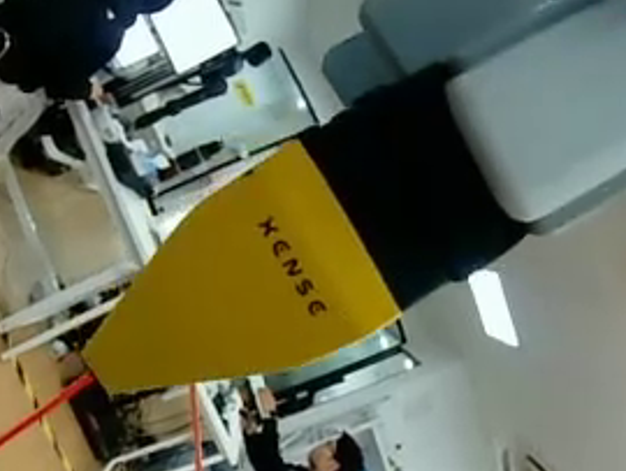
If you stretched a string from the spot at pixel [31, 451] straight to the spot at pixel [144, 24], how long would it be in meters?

About 2.06 metres, straight-line.

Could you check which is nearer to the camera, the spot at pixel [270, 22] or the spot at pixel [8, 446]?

The nearer one is the spot at pixel [8, 446].

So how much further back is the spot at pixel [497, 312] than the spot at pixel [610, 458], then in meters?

1.30 metres farther.

